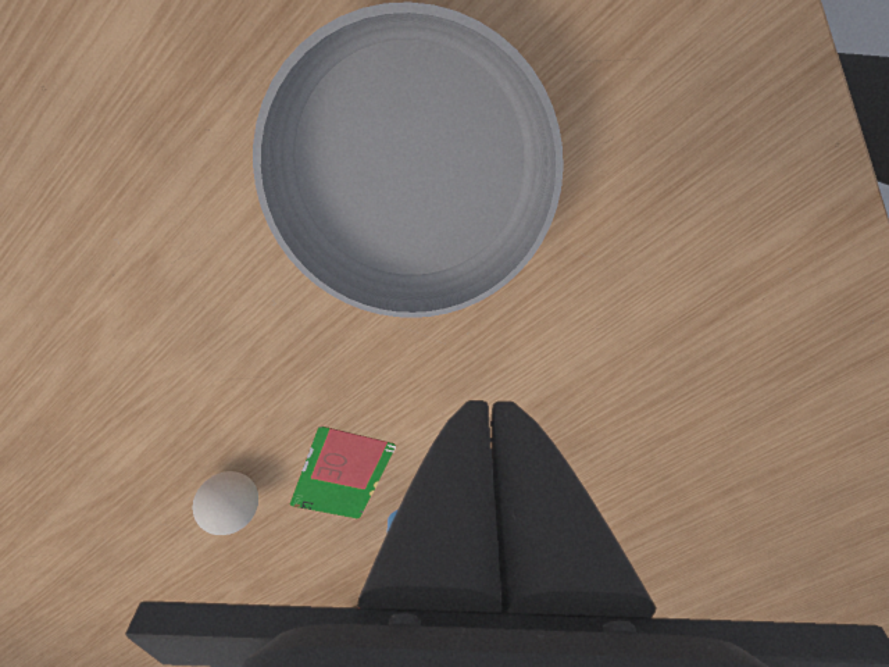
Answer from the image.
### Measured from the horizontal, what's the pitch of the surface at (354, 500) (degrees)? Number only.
0

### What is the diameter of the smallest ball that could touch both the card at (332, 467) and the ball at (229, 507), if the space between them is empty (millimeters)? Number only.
26

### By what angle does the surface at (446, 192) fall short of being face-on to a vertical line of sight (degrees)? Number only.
0

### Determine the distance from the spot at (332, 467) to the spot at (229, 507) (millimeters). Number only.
68

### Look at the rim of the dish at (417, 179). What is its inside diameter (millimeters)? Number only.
122

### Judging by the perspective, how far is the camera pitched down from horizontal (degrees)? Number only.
56

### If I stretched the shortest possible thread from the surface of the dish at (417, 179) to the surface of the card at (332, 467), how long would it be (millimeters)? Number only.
113

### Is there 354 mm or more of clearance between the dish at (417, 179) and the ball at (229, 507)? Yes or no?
no

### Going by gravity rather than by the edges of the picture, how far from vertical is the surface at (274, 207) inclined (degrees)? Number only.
9

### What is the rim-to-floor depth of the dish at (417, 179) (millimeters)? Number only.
24

